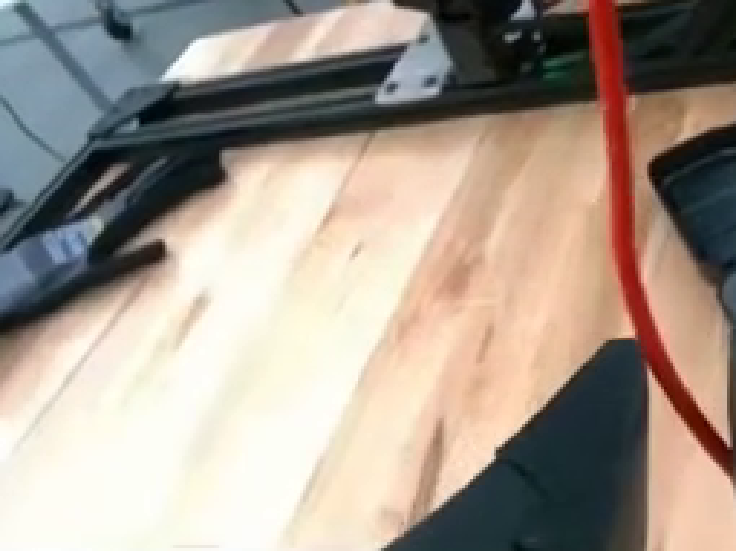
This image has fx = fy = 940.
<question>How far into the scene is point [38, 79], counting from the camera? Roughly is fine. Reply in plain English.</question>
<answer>Maybe 370 centimetres.</answer>
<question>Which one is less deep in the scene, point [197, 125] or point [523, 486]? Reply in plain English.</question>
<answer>The nearer one is point [523, 486].</answer>
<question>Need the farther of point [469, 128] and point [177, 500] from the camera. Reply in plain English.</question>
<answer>Farther: point [469, 128]</answer>
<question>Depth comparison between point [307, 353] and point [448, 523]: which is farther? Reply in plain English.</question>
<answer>Point [307, 353] is the farther one.</answer>
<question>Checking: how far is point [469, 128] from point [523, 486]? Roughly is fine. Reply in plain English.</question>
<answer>Approximately 54 centimetres.</answer>
